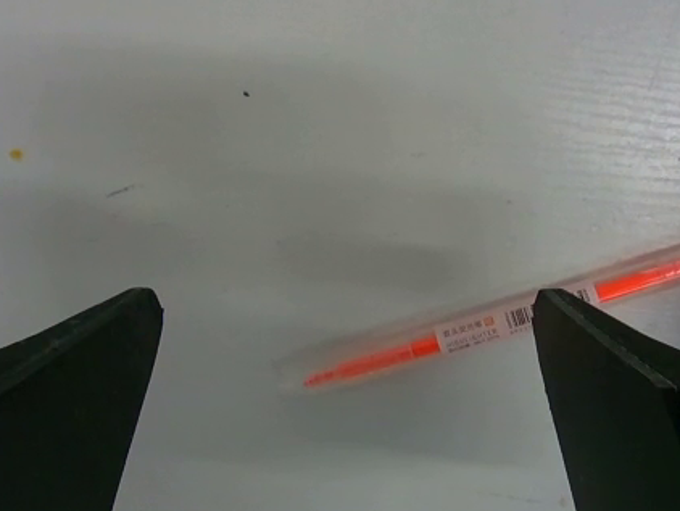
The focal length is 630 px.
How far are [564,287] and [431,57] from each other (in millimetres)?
78

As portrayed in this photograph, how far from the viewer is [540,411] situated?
19.3 centimetres

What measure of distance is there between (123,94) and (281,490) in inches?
5.54

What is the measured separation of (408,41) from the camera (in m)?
0.182

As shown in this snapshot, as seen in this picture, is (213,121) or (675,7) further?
(213,121)

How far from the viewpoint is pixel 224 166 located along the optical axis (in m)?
0.200

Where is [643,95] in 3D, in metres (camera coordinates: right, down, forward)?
(0.086, -0.045, 0.172)

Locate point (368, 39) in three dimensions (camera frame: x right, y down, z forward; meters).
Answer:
(0.008, -0.064, 0.184)

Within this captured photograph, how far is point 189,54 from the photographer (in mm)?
196

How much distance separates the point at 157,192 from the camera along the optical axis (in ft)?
0.676

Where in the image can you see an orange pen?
[526,311]

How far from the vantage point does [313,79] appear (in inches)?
7.46

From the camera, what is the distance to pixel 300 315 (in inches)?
8.01

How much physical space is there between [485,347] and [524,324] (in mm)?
14

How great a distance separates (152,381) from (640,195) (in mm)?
167

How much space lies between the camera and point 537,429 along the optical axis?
0.195m

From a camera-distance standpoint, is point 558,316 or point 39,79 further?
point 39,79

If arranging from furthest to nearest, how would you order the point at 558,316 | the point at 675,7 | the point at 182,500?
the point at 182,500
the point at 675,7
the point at 558,316
